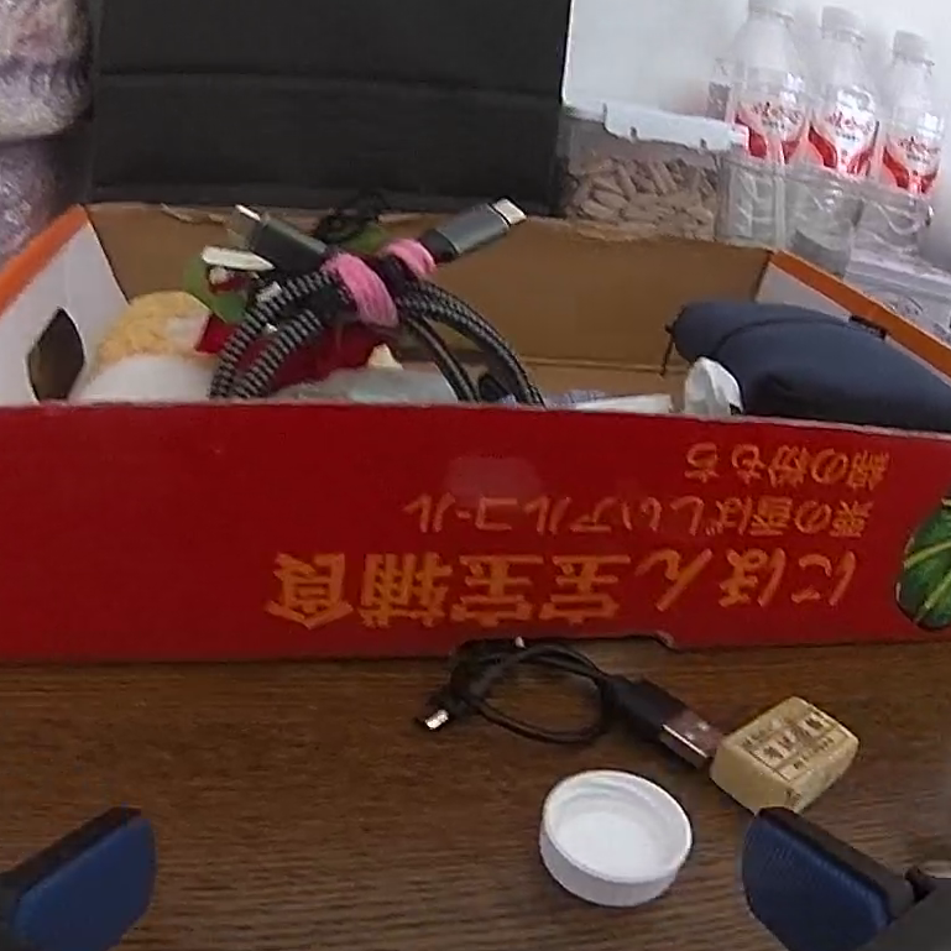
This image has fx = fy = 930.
Query: If I add a logo on one half, which half keeps it off the part of the cardboard box at (62, 527), left or right?
Result: right
Query: Which edge of the photo, right or left, is the cardboard box at (62, 527) nearer to?
Result: left
